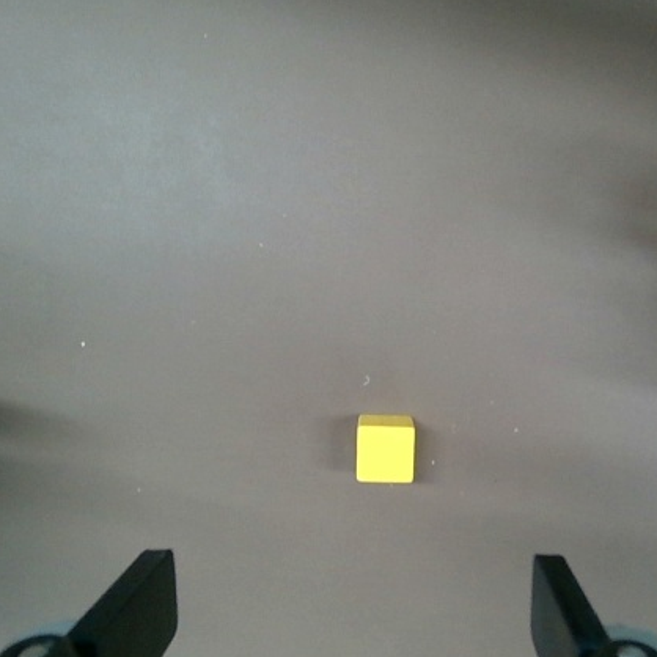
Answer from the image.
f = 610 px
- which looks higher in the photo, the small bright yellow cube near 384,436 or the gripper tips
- the small bright yellow cube near 384,436
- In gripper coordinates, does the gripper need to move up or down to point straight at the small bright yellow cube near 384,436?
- down
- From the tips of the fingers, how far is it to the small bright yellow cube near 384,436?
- 36 cm
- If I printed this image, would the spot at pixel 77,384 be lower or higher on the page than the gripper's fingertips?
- higher
